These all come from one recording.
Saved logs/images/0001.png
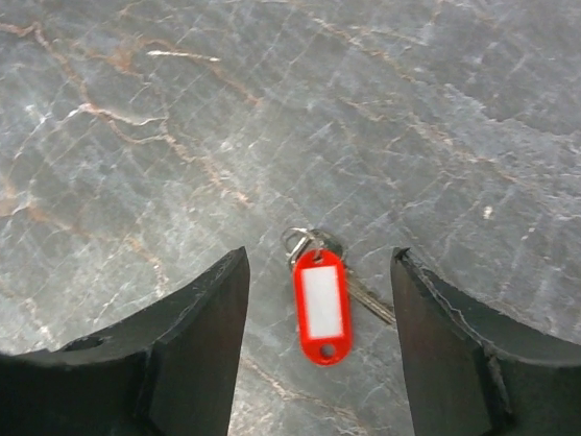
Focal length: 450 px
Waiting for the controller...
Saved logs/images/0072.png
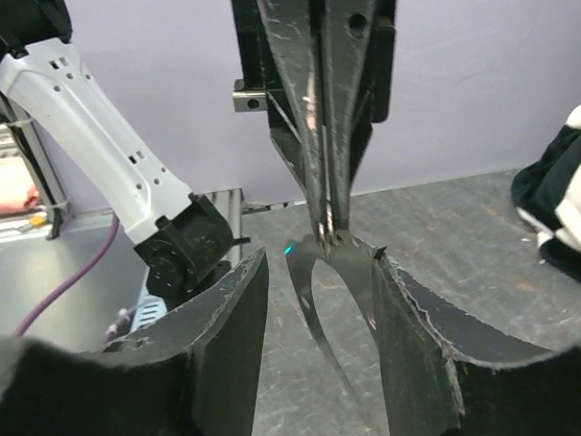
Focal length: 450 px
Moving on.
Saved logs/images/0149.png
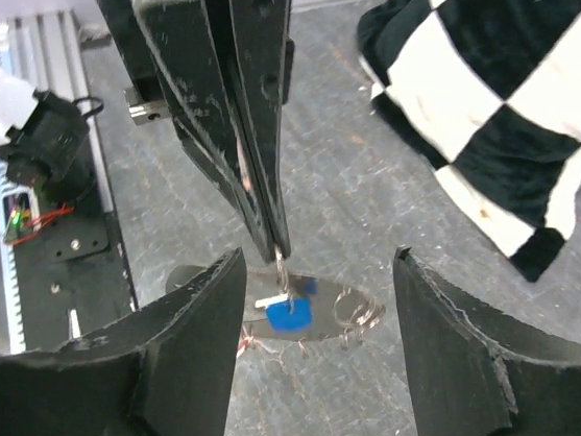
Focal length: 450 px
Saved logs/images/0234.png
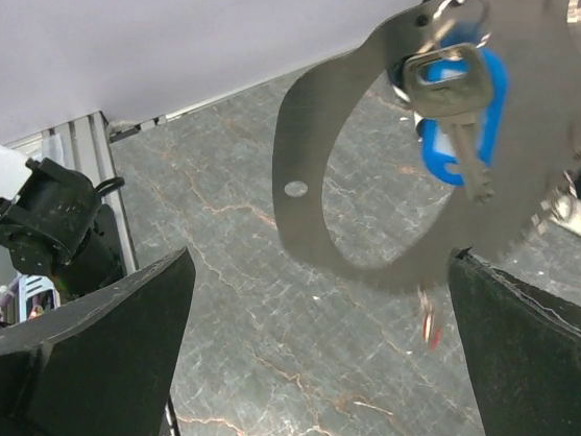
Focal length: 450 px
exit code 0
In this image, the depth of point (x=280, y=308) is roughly 46.0 cm.
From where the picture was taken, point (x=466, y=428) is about 36.3 cm away.
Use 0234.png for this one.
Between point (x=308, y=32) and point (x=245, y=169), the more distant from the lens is point (x=308, y=32).
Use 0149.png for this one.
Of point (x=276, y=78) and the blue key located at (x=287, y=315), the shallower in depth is point (x=276, y=78).
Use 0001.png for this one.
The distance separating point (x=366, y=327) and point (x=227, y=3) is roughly 16.1 cm.
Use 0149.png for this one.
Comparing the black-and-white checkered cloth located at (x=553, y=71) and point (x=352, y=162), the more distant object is point (x=352, y=162).
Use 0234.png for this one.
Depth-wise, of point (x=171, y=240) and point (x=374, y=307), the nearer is point (x=374, y=307).
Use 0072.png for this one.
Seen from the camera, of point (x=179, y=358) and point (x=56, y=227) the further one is point (x=56, y=227).
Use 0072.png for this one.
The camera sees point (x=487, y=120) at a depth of 77.4 cm.
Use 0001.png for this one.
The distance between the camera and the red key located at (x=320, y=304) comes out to 19.0 cm.
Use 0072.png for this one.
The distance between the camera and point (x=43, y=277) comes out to 65.4 cm.
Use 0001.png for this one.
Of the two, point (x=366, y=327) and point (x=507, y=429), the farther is point (x=366, y=327).
